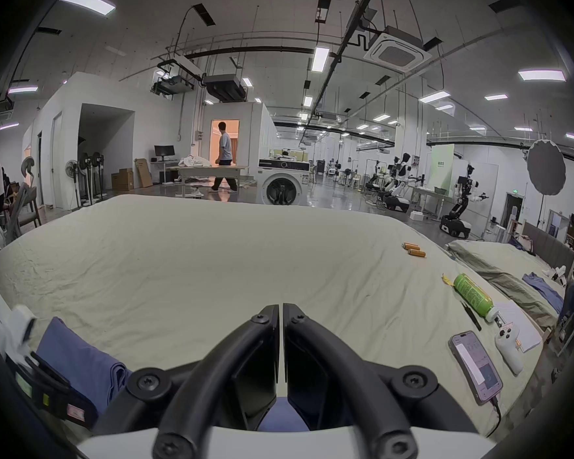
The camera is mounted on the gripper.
The surface at x=189, y=232 closer than 0.28 meters to the lens?
no

Can you estimate how far the surface at x=189, y=232 is from the surface at x=137, y=257, in meters? Tell me briefly.
Best guess: 0.21 meters.

what is distance of the surface at x=272, y=135 to the camera
Give it in meters. Tell me briefly.
I'd estimate 7.53 meters.

Find out if the surface at x=240, y=198 is farther than 2 meters from the camera
yes

does the surface at x=416, y=199 sit closer to the lens than the surface at x=438, y=159 does
no

